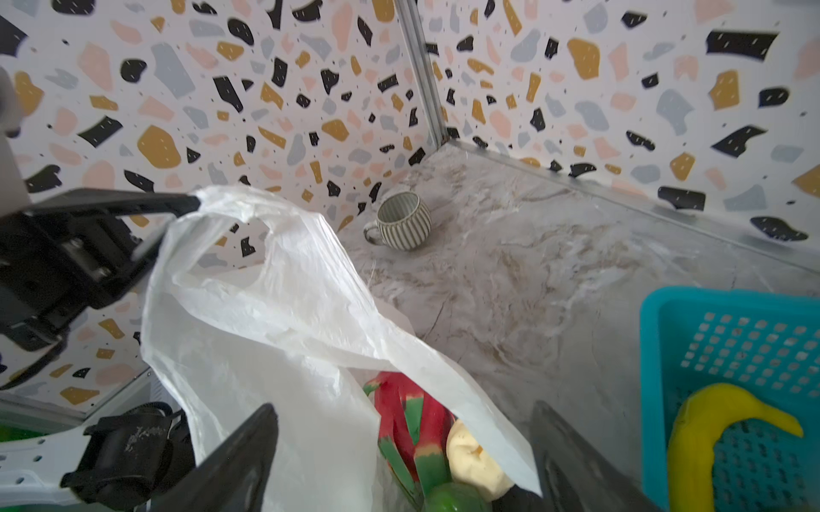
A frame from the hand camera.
Scanning the gripper left-to-right across the camera view, does it line up with the yellow banana at pixel (721, 404) after or before crossing where it is now? After.
Suppose the planner mirrors the frame horizontally. Which side, right or left, holds the plastic bag at pixel (257, 335)? Right.
